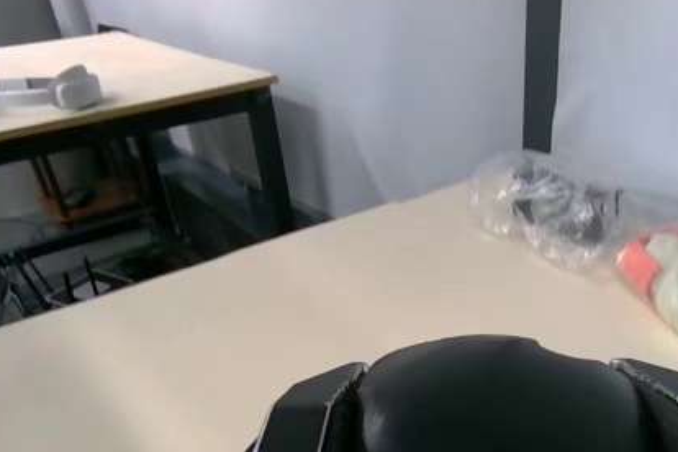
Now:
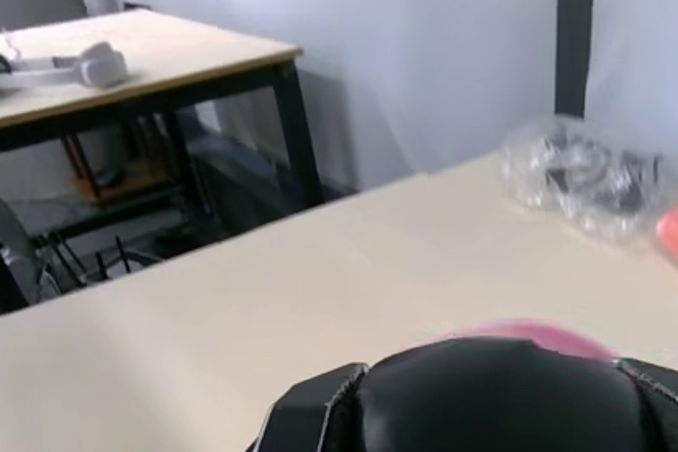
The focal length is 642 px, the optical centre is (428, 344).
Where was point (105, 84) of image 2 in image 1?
[79, 106]
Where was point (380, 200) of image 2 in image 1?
[353, 226]
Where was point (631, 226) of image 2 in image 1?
[593, 256]
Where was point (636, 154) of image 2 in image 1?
[598, 188]
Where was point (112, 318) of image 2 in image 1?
[83, 339]
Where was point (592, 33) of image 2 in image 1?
[557, 71]
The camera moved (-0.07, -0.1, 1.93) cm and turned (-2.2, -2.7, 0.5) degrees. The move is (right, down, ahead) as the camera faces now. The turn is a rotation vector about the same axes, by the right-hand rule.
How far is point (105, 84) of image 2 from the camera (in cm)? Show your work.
Same point in image 1: (79, 106)
Lens distortion: small
Corrected for the turn = (79, 106) rotated by (2.2, 2.7, -0.5) degrees = (110, 87)
Parallax in x = 110 - 105 = 5 px, too small to triangulate
Depth by eye ≈ 129.1 cm
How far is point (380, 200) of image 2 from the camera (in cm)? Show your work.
Same point in image 1: (353, 226)
Lens distortion: small
Corrected for the turn = (353, 226) rotated by (2.2, 2.7, -0.5) degrees = (382, 201)
Parallax in x = 382 - 380 = 2 px, too small to triangulate
Depth by eye ≈ 85.2 cm
